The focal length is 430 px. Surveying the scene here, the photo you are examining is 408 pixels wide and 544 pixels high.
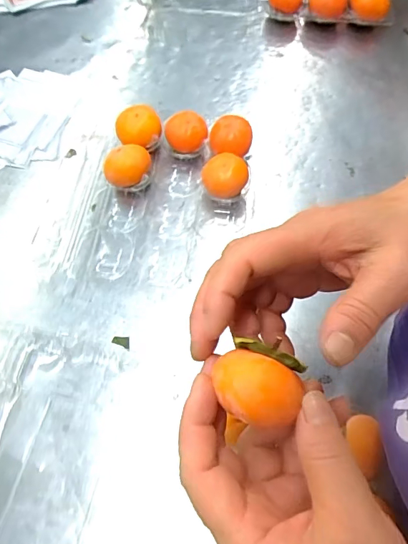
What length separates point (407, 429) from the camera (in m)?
0.219

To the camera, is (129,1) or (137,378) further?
(129,1)

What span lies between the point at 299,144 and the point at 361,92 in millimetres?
119

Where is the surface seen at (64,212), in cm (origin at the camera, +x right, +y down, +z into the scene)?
(-15.3, -6.6, 47.0)

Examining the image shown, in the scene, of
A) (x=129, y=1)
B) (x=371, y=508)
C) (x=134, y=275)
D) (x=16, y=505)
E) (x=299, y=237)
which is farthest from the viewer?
(x=129, y=1)

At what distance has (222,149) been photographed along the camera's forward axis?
0.458 m

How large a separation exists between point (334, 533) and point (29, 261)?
0.384 m

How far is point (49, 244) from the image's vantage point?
1.484ft

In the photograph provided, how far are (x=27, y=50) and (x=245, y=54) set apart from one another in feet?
0.968

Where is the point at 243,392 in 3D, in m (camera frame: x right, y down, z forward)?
(0.018, 0.055, 0.193)

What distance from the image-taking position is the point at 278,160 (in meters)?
0.489

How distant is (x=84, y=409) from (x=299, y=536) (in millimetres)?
252

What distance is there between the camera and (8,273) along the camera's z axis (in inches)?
17.41

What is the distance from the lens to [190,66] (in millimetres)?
561

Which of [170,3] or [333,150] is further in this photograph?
[170,3]

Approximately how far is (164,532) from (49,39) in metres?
0.612

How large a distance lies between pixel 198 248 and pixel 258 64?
0.940 feet

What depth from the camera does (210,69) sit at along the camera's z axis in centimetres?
55.5

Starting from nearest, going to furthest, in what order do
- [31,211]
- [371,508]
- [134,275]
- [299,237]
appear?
[371,508]
[299,237]
[134,275]
[31,211]

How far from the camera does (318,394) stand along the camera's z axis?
20.1cm

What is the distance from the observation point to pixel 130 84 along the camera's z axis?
1.817ft

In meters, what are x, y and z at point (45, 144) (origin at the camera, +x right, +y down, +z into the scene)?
(-0.187, -0.151, 0.505)

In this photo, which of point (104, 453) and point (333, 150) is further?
point (333, 150)
